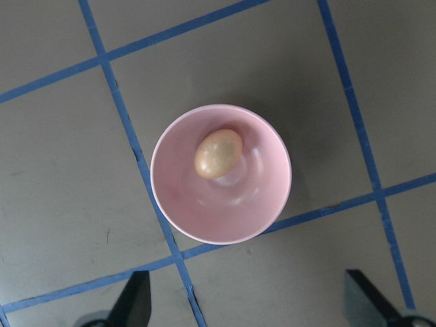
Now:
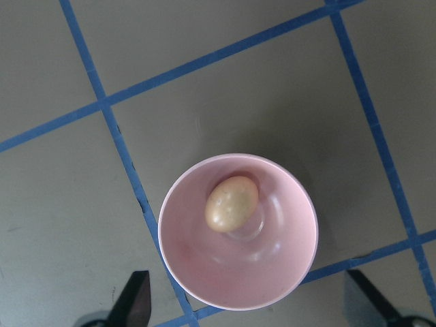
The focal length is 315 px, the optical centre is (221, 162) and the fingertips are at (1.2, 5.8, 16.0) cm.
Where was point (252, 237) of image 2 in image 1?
[235, 185]
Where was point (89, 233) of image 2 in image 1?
[87, 178]
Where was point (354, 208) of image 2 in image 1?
[327, 163]
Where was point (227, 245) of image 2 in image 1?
[213, 191]
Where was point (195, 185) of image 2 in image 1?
[186, 135]
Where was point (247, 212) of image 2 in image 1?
[232, 161]
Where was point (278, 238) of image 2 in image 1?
[258, 185]
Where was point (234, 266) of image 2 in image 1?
[218, 209]
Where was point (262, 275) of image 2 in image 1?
[242, 216]
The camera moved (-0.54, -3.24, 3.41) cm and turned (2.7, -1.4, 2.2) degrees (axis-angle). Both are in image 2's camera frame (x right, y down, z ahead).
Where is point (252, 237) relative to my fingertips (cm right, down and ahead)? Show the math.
In image 1: (235, 185)
Lens distortion: small
With the camera's turn undone = (235, 185) rotated by (-2.7, 1.4, -2.2) degrees = (244, 199)
Parallax in y = 199 − 237 = -38 px
Pixels from centre = 199 − 162 = 37 px
Depth = (focal length × move down − pixels from centre × move ahead) / parallax = (315 × (-3.24) − 37 × 3.41) / (-38) = (-1020.6 − 126.17) / (-38) = -1146.77 / (-38) = 30.2 cm
Right of the camera = (x − centre x) × depth / focal length = (252 − 221) × 30.2 / 315 = 3.0 cm
Down from the camera = (y − centre y) × depth / focal length = (237 − 162) × 30.2 / 315 = 7.2 cm
From the fingertips = (right, down, depth) − fingertips = (3.0, 7.2, 30.2) − (1.2, 5.8, 16.0) = (1.8, 1.4, 14.2) cm
Would closing now pinch that exact spot? no
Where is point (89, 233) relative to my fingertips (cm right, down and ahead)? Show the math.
In image 1: (87, 178)
Lens distortion: small
With the camera's turn undone = (87, 178) rotated by (-2.7, 1.4, -2.2) degrees = (96, 198)
Parallax in y = 198 − 233 = -35 px
Pixels from centre = 198 − 162 = 36 px
Depth = (focal length × move down − pixels from centre × move ahead) / parallax = (315 × (-3.24) − 36 × 3.41) / (-35) = (-1020.6 − 122.76) / (-35) = -1143.36 / (-35) = 32.7 cm
Right of the camera = (x − centre x) × depth / focal length = (89 − 221) × 32.7 / 315 = -13.7 cm
Down from the camera = (y − centre y) × depth / focal length = (233 − 162) × 32.7 / 315 = 7.4 cm
From the fingertips = (right, down, depth) − fingertips = (-13.7, 7.4, 32.7) − (1.2, 5.8, 16.0) = (-14.9, 1.6, 16.7) cm
Would closing now pinch that exact spot? no
